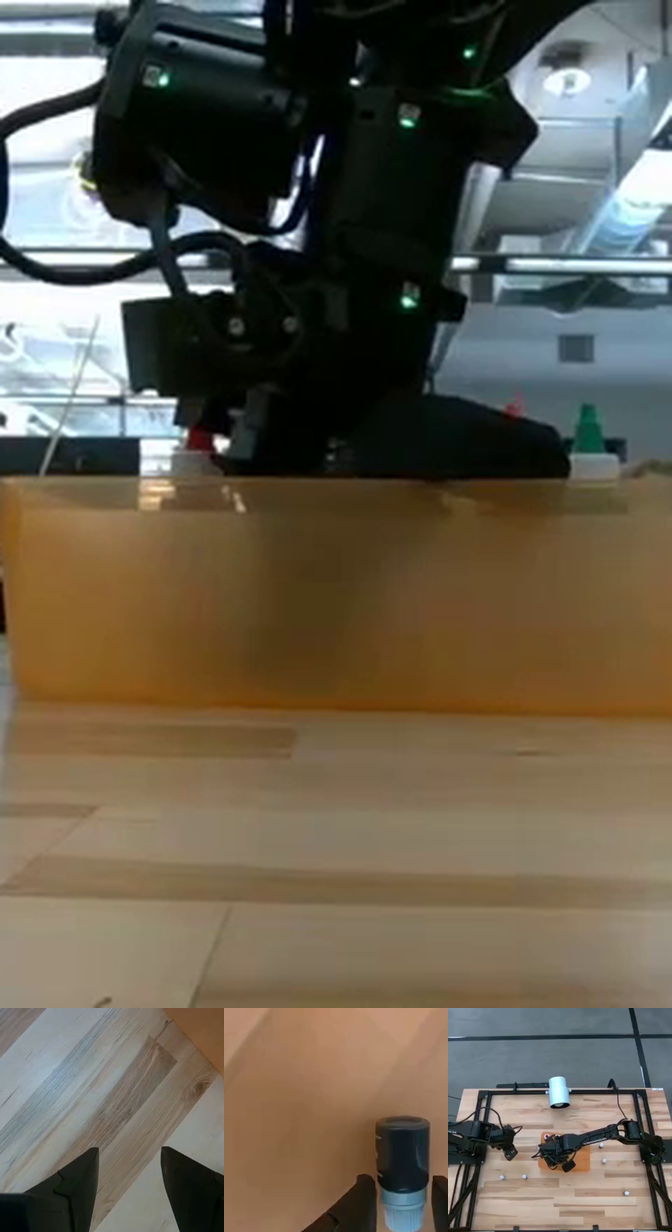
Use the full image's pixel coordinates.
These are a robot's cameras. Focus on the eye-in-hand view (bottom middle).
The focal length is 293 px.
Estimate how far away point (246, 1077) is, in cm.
9.4
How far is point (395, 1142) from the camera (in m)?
0.092
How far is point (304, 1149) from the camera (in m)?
0.104
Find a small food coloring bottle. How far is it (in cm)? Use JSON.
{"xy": [402, 1181], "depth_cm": 9.5}
